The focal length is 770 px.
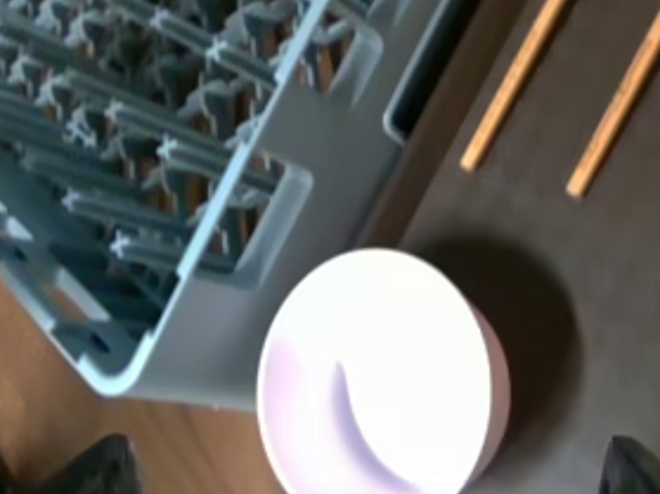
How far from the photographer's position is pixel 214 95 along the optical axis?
0.466m

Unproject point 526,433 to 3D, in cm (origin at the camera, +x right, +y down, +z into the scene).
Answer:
(8.5, 8.1, 33.2)

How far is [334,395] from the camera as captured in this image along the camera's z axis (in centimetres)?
38.2

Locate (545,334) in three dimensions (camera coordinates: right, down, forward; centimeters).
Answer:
(9.4, 3.8, 33.4)

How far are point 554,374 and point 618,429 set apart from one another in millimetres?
34

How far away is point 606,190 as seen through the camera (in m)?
0.329

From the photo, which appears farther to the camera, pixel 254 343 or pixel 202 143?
pixel 202 143

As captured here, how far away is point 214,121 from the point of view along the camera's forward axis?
1.520ft

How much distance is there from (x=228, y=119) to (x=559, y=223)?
218 millimetres

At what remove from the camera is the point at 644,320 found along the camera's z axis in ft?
1.017

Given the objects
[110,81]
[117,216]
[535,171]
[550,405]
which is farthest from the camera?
[110,81]

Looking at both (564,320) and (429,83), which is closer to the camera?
(564,320)

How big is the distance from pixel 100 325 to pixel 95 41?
0.817 ft

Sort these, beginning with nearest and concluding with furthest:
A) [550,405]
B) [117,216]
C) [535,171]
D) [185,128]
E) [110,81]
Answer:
[550,405], [535,171], [117,216], [185,128], [110,81]

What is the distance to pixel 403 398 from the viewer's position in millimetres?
367

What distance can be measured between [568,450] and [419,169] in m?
0.149

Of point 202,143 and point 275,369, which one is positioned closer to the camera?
point 275,369

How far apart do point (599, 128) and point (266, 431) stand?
202 millimetres

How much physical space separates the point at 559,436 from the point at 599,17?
18.8 cm

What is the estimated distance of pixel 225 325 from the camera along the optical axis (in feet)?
1.193

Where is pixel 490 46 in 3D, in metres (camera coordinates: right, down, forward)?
(0.079, -0.099, 0.371)

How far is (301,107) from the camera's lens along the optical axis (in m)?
0.335

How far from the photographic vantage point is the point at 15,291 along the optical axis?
411 mm
